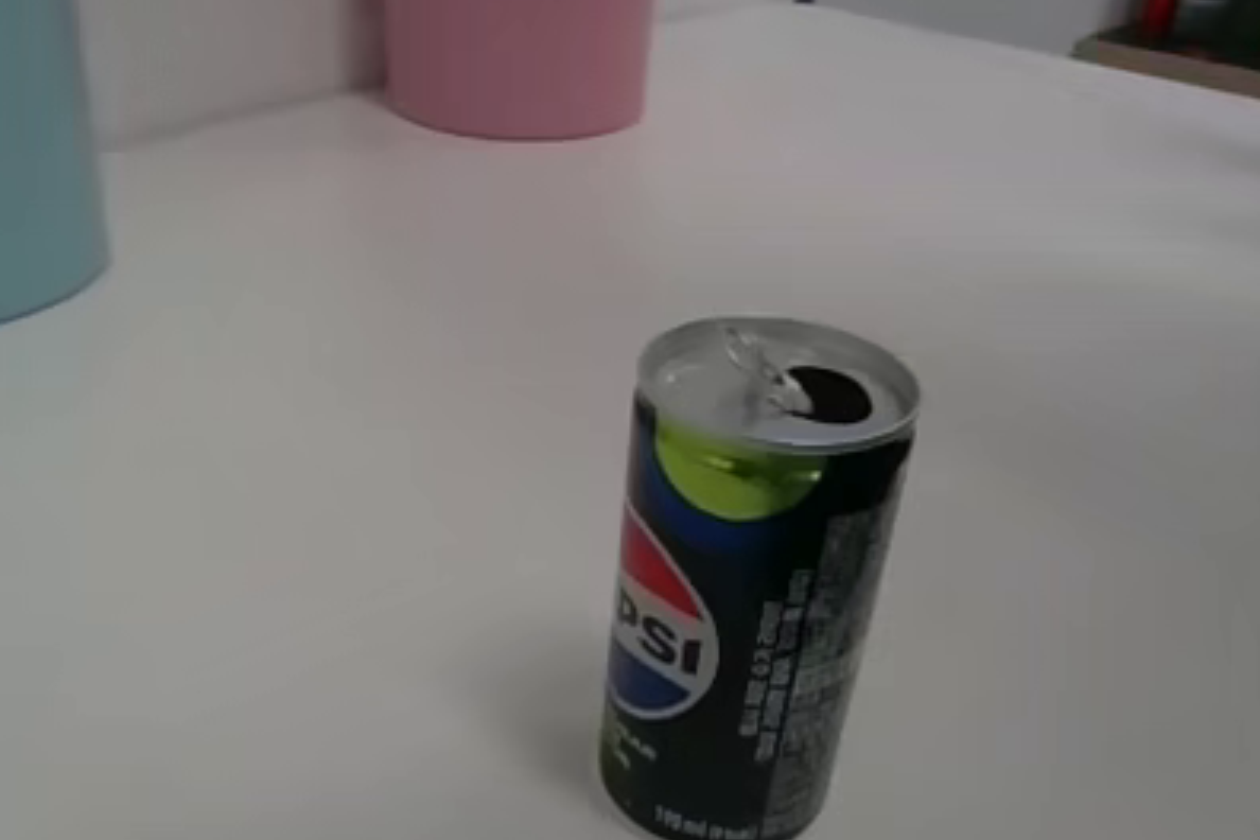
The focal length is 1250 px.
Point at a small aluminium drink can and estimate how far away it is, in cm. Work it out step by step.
Position in the image: (762, 593)
Endpoints: (619, 566), (874, 605)
Size in pixels = √((874 − 619)² + (605 − 566)²) = 258 px
Real size ≈ 5.0 cm
Depth = focal length × real size / size in pixels = 1250 × 5.0 / 258 = 24.2 cm
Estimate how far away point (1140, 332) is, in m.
0.509
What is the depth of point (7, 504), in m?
0.379
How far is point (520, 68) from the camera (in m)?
0.669
